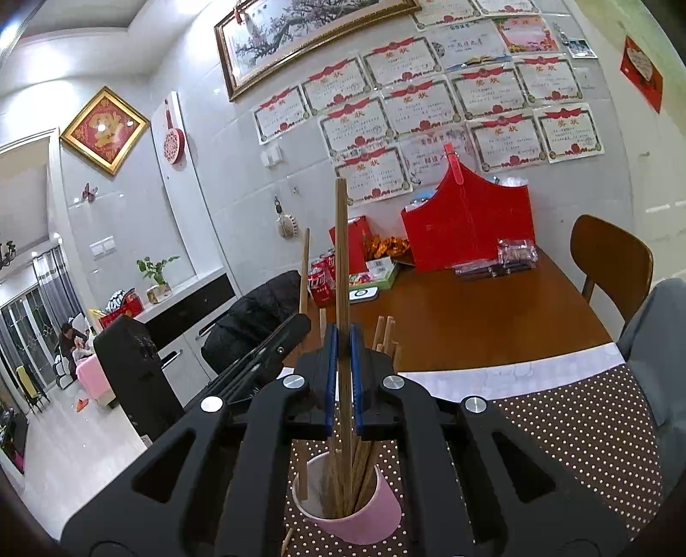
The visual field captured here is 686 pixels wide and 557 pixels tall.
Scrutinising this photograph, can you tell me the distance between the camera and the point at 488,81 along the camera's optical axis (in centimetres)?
66.0

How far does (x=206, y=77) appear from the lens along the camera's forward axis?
3.401ft

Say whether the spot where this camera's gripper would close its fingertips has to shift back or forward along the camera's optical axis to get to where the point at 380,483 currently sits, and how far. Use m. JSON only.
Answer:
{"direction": "forward", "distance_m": 0.030}

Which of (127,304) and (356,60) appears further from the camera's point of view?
(127,304)

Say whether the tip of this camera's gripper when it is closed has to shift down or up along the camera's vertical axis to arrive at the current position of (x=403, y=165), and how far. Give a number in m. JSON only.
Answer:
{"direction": "up", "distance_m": 0.398}

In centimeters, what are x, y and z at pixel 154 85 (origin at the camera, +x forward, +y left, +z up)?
(117.5, 135.6, 127.4)

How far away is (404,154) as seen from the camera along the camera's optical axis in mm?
888

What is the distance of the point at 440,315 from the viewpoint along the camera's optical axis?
0.56m

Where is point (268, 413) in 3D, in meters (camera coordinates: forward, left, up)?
(0.062, 0.021, -0.041)

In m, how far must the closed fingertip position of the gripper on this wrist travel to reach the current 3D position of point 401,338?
0.44

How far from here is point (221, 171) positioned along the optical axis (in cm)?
121.9

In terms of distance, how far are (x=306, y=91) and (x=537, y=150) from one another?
0.93 meters

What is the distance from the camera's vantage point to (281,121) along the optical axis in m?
1.00

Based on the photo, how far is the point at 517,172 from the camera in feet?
2.45

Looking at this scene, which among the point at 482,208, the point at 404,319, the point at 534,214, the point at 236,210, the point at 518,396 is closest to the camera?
the point at 518,396

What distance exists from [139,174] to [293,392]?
5.972 ft

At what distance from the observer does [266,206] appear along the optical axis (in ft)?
3.92

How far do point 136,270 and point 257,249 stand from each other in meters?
0.75

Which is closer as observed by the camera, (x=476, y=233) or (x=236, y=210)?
(x=476, y=233)

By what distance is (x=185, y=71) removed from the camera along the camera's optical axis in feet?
3.48

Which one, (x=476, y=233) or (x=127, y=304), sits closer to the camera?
(x=476, y=233)

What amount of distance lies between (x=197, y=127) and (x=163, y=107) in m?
0.40

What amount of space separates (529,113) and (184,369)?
5.996 ft

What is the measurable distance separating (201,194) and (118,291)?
72.3 cm

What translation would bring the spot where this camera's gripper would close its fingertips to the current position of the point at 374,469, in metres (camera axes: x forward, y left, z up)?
(0.042, -0.024, -0.136)

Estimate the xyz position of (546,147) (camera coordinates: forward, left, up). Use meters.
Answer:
(0.665, -0.719, 0.414)

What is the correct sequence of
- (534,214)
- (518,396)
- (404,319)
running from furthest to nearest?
(534,214), (404,319), (518,396)
